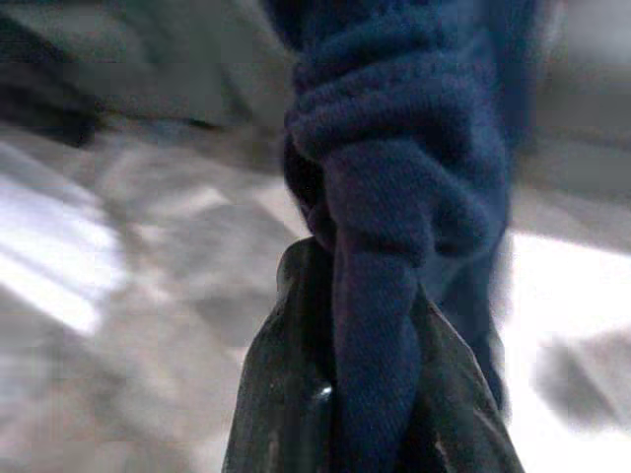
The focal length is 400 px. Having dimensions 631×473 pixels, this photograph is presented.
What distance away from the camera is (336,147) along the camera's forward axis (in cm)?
6.2

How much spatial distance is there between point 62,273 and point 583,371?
1002 millimetres

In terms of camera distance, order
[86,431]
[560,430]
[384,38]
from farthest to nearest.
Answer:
[86,431]
[560,430]
[384,38]

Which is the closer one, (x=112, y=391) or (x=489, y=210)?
(x=489, y=210)

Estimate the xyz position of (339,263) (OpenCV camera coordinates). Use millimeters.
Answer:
(3, 4, 61)

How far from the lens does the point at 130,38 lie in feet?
3.227

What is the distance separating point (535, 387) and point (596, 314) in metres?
0.202

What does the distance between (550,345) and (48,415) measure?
103.1 cm

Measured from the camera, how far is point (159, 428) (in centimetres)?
80.2

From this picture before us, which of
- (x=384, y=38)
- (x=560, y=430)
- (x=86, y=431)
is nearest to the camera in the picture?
(x=384, y=38)

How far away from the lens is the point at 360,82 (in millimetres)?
61

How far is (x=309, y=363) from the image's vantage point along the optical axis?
59 mm

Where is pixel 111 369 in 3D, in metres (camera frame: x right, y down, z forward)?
(-0.456, 0.292, 0.880)

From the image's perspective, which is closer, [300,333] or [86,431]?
[300,333]

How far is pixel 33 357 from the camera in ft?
3.063

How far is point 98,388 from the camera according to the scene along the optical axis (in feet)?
2.820

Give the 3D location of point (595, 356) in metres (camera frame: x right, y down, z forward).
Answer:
(0.507, 0.219, 0.731)

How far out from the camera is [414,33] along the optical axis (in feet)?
0.198

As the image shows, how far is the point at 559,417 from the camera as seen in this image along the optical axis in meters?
0.680

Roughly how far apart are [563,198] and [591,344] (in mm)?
341

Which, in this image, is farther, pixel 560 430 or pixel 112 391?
pixel 112 391

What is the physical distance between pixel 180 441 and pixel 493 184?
878 mm

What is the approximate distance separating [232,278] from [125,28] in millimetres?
657
